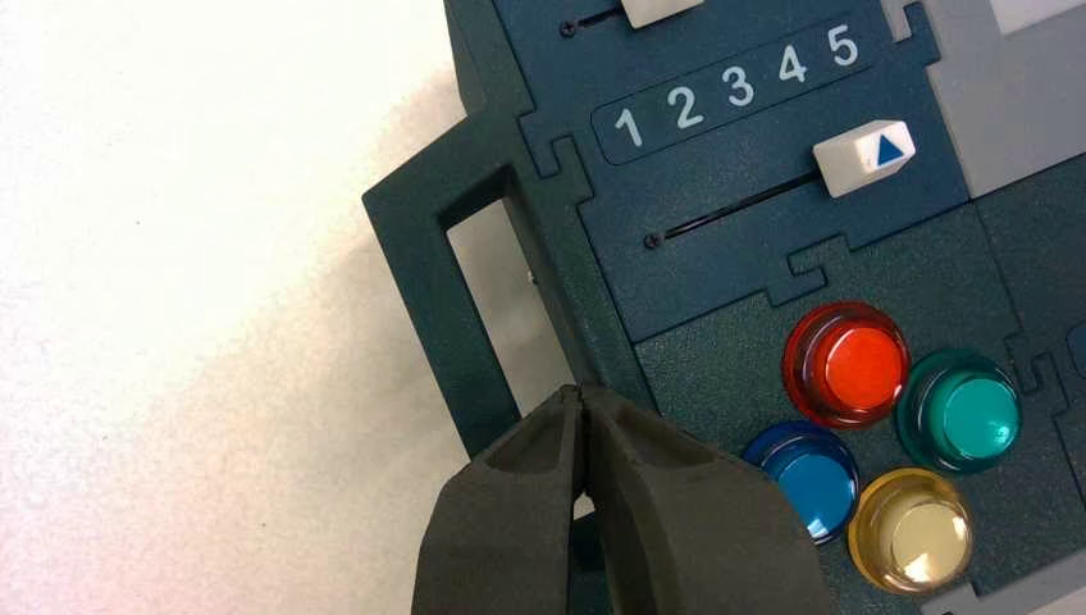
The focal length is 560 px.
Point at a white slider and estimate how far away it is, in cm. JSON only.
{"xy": [865, 156], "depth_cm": 12.6}
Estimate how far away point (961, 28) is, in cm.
14.3
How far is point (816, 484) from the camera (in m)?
0.132
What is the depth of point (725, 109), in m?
0.137
